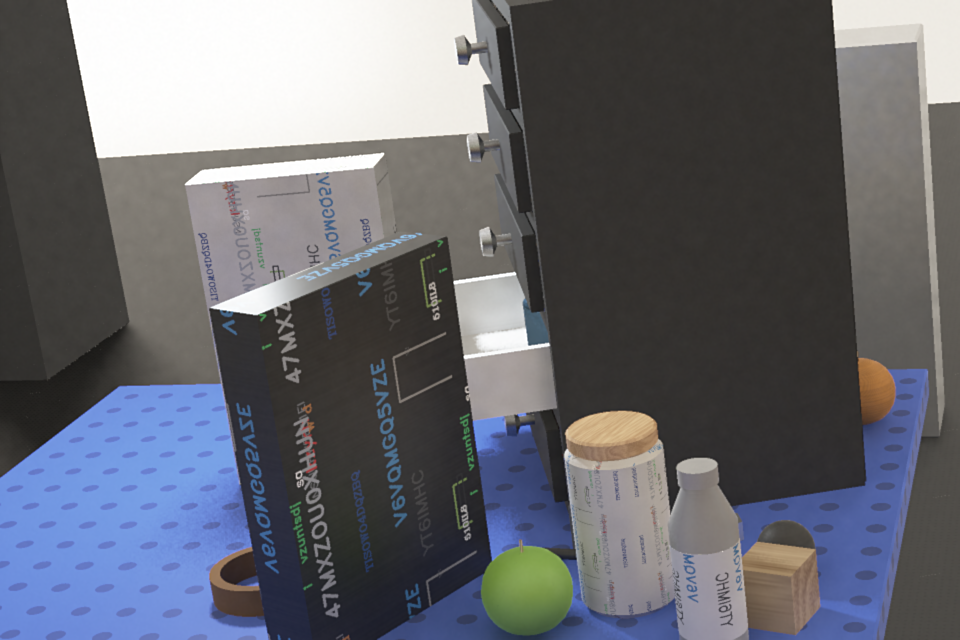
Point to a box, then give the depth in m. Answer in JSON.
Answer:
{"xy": [355, 439], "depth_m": 1.444}

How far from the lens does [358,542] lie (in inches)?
57.44

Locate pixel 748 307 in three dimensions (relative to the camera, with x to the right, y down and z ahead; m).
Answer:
(0.231, -0.011, 1.594)

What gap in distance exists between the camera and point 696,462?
1370mm

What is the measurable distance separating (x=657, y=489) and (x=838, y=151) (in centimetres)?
34.0

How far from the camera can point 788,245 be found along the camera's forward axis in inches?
62.26

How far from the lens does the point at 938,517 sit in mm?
3001

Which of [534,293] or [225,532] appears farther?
[225,532]

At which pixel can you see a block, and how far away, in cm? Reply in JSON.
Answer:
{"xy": [780, 587], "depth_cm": 139.9}

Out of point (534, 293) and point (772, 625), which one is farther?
point (534, 293)

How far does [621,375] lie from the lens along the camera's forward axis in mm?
1602

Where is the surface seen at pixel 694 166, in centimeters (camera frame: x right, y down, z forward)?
(18.0, -12.9, 155.4)

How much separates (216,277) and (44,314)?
2.640 metres

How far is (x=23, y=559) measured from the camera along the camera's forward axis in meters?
1.738

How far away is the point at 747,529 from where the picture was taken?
159.7 cm

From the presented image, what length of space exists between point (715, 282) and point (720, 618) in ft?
1.087

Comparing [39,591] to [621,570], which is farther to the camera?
[39,591]

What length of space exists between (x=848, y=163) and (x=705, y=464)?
193.1 cm

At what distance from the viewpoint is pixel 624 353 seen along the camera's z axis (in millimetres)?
1597
